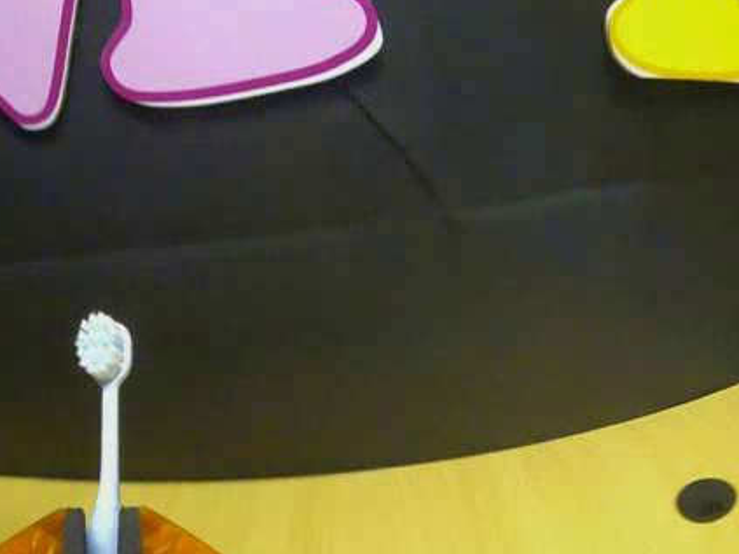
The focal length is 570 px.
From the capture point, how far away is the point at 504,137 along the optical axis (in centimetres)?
31.6

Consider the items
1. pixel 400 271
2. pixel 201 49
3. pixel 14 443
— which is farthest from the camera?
pixel 14 443

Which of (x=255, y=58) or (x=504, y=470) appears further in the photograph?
(x=504, y=470)

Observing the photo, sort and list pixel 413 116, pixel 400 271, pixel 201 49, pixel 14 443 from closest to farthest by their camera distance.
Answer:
pixel 201 49
pixel 413 116
pixel 400 271
pixel 14 443

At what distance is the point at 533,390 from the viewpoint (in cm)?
40.2

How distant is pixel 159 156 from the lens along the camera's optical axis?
0.946 feet

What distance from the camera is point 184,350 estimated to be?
0.35 m

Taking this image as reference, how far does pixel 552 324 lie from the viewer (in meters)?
0.38

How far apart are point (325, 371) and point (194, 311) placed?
0.10 meters

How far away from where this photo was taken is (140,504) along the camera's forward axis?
39.7 centimetres

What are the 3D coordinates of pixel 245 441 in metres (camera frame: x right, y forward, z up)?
(-0.085, 0.398, -0.139)

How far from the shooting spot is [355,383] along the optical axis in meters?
0.38

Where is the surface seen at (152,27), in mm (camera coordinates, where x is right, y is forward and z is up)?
(-103, 257, 153)

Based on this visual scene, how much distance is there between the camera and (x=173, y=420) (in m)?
0.38

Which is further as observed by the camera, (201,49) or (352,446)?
(352,446)

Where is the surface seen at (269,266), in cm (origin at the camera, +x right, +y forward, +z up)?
(-5.9, 32.9, 0.7)

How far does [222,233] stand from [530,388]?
0.26 metres

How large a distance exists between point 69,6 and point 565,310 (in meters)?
0.37

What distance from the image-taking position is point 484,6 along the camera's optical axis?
0.28 meters

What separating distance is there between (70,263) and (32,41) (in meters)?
0.16

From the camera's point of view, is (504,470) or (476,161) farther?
(504,470)

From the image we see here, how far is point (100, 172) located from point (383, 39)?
18.3 cm

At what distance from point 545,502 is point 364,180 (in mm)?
281
